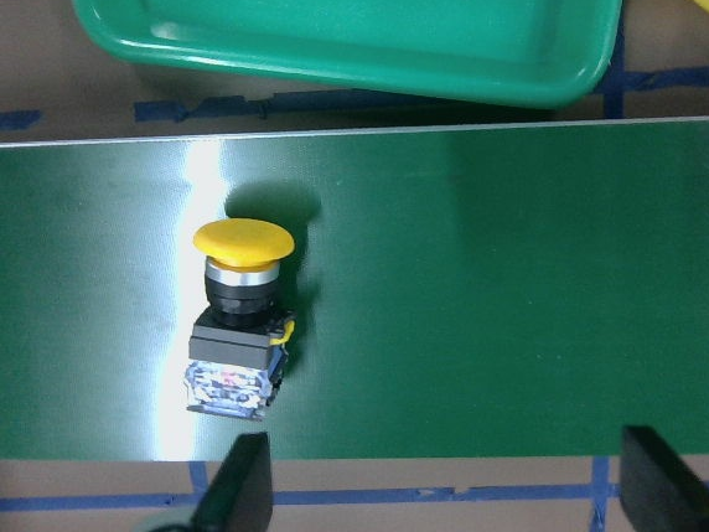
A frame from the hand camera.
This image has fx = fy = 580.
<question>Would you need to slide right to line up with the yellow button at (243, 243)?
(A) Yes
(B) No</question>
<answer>B</answer>
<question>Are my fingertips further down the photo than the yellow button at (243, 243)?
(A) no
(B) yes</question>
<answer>B</answer>
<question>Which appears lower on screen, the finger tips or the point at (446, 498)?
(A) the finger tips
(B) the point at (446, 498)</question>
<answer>B</answer>
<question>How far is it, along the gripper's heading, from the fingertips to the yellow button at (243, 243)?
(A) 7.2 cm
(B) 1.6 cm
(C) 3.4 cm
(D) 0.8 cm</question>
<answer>A</answer>
